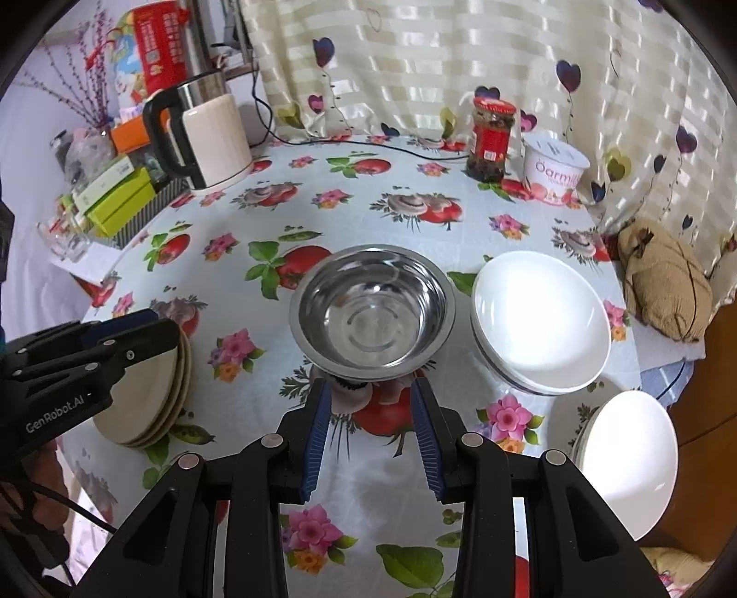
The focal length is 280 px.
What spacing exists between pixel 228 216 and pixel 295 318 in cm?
27.7

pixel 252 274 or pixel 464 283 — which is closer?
pixel 464 283

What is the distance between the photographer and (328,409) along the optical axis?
0.349 feet

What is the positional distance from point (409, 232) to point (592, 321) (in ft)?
0.72

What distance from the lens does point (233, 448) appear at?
0.19m

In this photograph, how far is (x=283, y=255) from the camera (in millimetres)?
314

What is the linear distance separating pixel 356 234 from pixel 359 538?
303 mm

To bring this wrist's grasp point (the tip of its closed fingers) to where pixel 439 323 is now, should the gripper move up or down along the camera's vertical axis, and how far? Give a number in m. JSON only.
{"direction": "up", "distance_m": 0.029}

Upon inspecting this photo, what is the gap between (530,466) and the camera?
65 mm

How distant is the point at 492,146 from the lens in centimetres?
33.3

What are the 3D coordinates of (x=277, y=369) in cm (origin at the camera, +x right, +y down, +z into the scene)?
(-7.8, 4.8, 23.2)

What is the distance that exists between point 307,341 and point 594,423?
0.674 feet

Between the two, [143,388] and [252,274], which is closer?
[143,388]

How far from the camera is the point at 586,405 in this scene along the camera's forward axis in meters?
0.18

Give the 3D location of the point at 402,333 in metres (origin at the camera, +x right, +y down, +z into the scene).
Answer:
(0.030, 0.018, 0.243)

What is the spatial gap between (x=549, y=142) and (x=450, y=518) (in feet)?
1.66

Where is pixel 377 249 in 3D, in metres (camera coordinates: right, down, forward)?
(0.008, -0.056, 0.246)

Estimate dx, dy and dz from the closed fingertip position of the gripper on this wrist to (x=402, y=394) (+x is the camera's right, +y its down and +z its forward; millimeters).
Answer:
(26, 27, 81)

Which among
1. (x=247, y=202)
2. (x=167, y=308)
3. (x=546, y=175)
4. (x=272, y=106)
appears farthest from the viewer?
(x=272, y=106)

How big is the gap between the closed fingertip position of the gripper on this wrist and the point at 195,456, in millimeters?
83

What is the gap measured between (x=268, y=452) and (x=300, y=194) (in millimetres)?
396

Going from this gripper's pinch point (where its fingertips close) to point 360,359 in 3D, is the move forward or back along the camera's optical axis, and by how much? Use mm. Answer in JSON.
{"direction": "forward", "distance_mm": 101}

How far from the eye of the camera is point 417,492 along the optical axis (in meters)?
0.17

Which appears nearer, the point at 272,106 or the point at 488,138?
the point at 488,138

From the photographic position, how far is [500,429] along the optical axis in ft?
0.61

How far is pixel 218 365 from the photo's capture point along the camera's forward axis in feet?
0.78

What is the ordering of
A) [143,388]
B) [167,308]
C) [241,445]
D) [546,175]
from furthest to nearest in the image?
1. [546,175]
2. [167,308]
3. [143,388]
4. [241,445]
